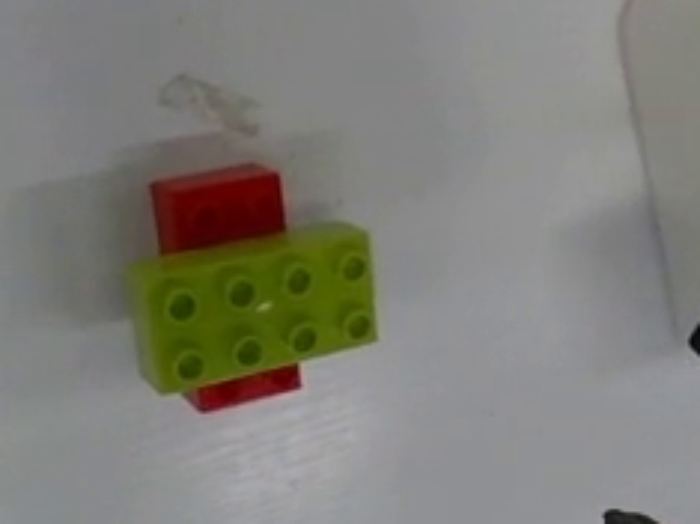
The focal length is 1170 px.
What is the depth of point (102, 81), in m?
0.31
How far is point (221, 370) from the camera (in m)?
0.30
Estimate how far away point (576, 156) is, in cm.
37.6
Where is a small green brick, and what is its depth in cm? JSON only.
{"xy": [254, 305], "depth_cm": 29.9}
